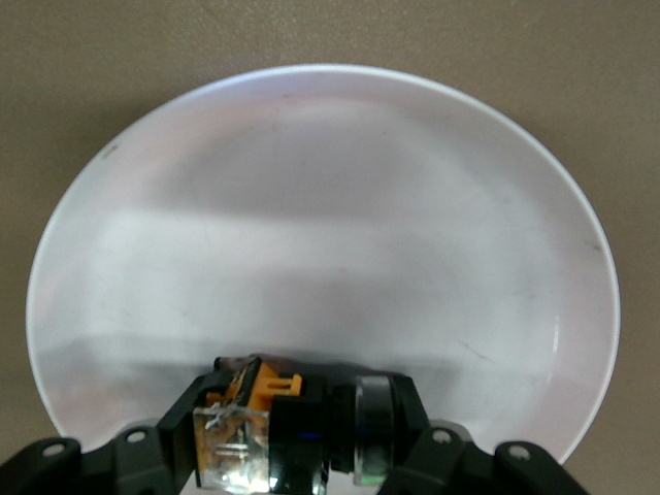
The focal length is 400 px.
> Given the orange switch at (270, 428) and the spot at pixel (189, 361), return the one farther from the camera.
spot at pixel (189, 361)
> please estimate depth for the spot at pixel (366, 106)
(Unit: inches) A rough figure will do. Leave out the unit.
4
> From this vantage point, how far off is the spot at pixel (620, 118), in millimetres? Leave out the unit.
121
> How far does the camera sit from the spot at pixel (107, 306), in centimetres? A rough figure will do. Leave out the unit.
13
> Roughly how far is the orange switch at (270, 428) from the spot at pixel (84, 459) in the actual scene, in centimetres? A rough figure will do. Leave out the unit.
5
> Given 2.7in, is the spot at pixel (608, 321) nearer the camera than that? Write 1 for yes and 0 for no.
0
